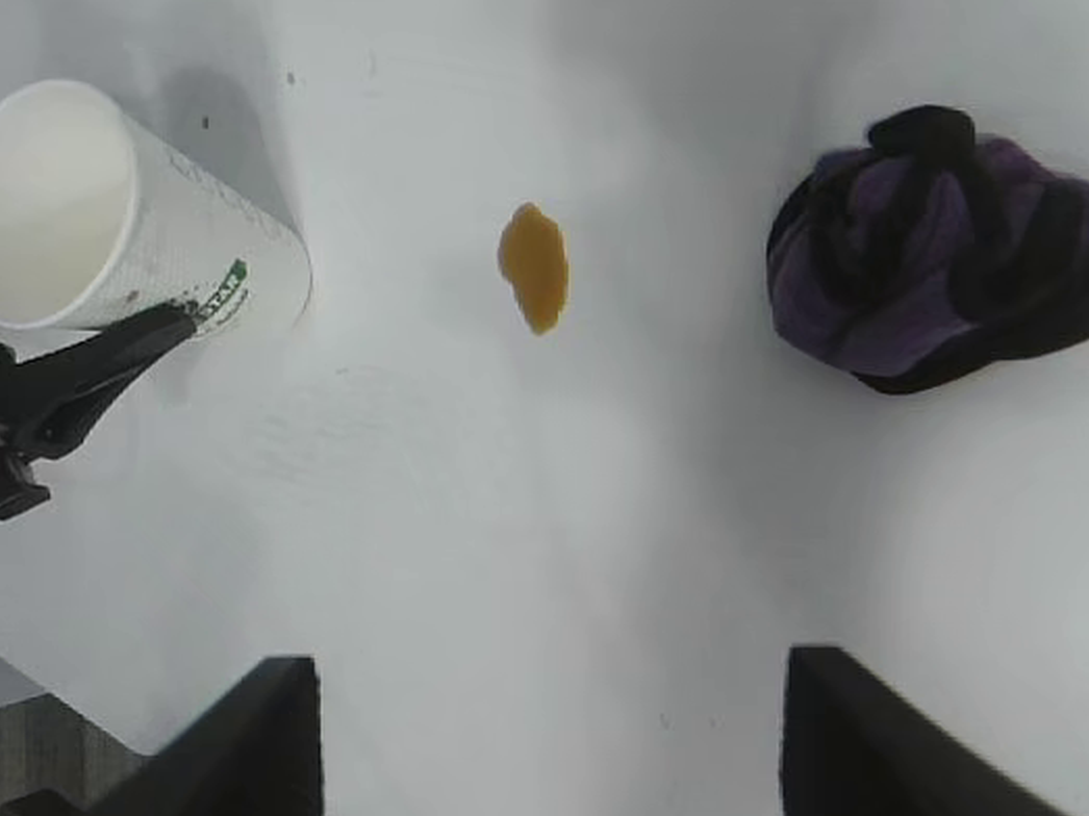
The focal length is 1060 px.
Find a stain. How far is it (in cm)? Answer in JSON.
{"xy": [532, 252], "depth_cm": 37.8}
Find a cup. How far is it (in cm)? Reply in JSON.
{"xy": [82, 225], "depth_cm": 36.0}
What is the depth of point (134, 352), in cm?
34.8
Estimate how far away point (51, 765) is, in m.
2.127
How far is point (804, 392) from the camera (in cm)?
32.4
